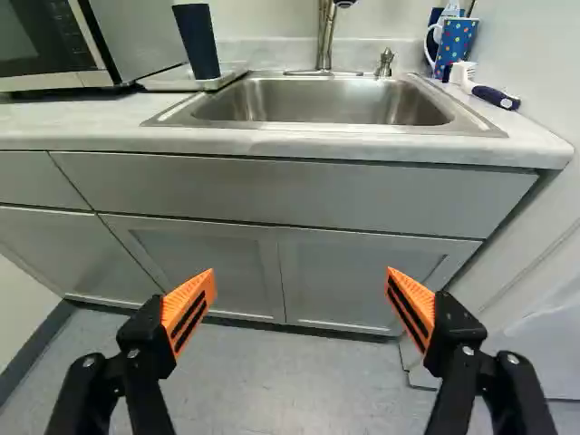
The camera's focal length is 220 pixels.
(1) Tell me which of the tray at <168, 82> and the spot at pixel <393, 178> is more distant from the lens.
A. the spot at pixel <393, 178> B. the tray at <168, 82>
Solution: B.
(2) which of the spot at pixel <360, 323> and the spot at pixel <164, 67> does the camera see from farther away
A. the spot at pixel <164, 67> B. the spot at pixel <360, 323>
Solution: B.
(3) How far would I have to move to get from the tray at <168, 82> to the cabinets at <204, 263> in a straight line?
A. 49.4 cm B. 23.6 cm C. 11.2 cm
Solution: A.
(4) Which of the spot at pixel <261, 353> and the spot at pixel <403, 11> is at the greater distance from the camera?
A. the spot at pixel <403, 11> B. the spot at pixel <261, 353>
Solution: B.
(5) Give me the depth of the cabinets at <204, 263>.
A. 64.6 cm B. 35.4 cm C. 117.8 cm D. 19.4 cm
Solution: A.
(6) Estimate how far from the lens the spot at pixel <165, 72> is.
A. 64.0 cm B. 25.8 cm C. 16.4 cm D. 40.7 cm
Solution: A.
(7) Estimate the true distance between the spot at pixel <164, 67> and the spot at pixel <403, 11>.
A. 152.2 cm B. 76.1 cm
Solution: B.
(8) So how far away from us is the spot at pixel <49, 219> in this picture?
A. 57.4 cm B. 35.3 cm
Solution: A.
